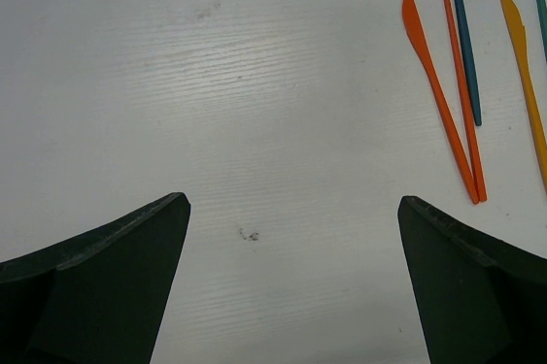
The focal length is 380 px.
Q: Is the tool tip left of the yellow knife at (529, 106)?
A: Yes.
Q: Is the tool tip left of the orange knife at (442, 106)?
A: Yes.
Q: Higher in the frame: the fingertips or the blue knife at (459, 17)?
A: In the frame, the blue knife at (459, 17) appears higher than the fingertips.
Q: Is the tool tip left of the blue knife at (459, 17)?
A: Yes.
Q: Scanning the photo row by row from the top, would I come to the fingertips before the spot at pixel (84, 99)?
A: No.
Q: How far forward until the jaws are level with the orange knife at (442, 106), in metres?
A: The orange knife at (442, 106): 0.150 m.
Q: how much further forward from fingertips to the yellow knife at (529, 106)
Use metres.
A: Still 0.153 m.
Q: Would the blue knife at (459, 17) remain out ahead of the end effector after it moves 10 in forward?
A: No.
